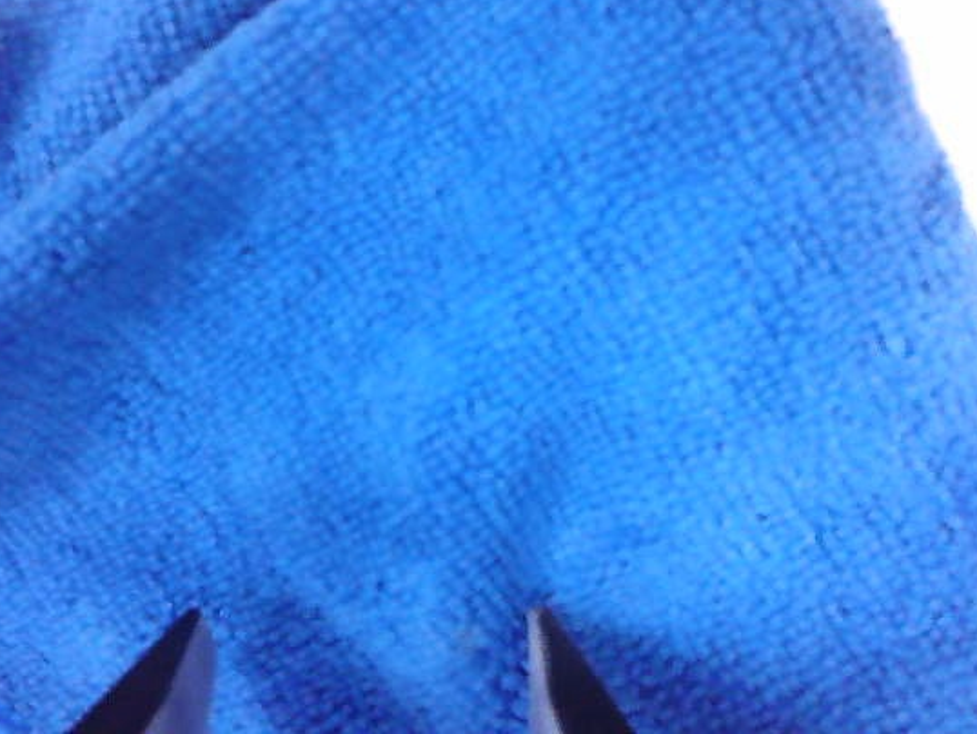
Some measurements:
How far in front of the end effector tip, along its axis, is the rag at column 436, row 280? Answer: It's 26 millimetres.
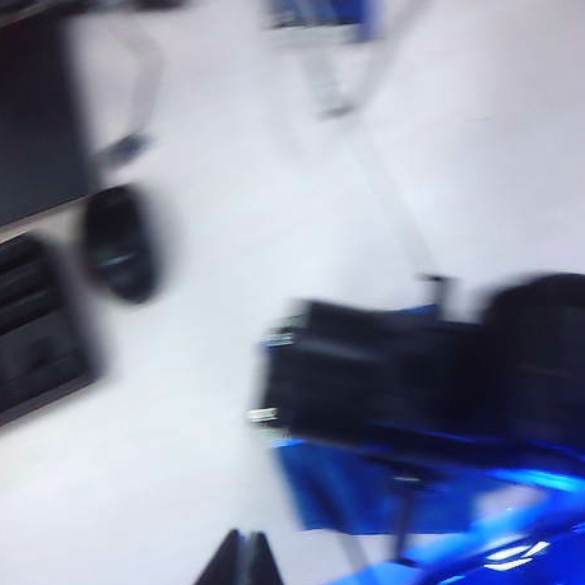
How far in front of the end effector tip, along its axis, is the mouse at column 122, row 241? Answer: It's 374 millimetres.
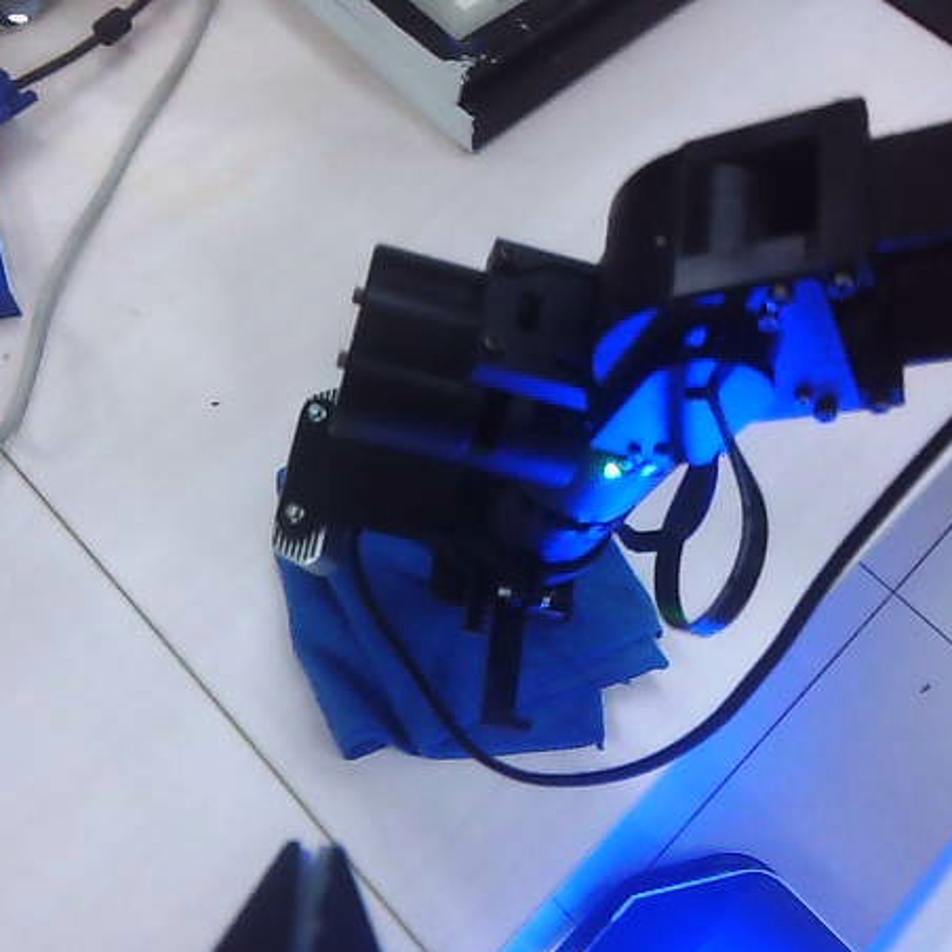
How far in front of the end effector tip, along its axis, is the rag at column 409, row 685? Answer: It's 268 millimetres.
